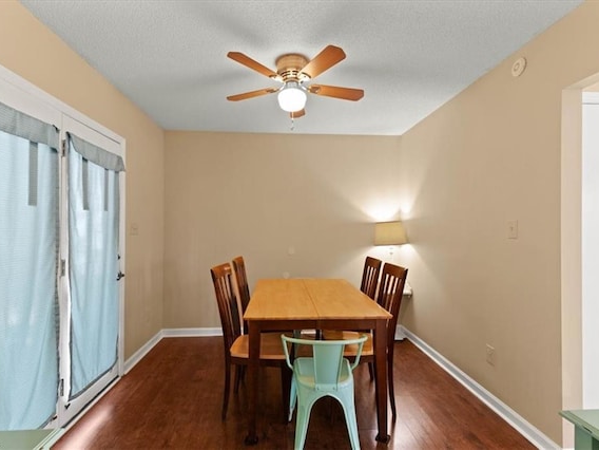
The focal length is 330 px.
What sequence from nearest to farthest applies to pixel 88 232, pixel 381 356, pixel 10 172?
pixel 10 172 < pixel 381 356 < pixel 88 232

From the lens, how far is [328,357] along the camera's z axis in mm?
1699

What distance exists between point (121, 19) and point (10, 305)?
5.47ft

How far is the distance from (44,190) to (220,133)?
241 centimetres

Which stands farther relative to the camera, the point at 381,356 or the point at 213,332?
the point at 213,332

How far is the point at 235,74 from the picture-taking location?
255 cm

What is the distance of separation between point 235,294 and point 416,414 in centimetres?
157

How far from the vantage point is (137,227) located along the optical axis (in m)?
3.26

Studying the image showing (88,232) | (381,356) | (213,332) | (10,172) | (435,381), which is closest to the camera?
(10,172)

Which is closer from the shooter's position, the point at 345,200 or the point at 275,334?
the point at 275,334

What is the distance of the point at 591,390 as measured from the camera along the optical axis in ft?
6.52

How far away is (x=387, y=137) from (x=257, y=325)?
3.25 m

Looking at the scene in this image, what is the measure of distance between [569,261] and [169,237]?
3753 mm

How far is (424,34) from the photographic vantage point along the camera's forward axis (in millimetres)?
2058

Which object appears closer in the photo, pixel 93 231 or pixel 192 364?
pixel 93 231

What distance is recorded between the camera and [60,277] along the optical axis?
6.79ft

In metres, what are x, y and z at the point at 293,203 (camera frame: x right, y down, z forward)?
(-0.08, -0.27, 4.16)

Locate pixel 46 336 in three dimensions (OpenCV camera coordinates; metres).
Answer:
(-1.50, 0.66, 1.92)

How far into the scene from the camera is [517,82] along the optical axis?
88.6 inches

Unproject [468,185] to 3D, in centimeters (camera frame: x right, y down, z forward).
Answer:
(141, -33, 278)

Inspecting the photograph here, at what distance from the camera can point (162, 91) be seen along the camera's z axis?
287 cm

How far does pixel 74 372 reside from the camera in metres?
2.17

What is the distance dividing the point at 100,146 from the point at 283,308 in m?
1.92
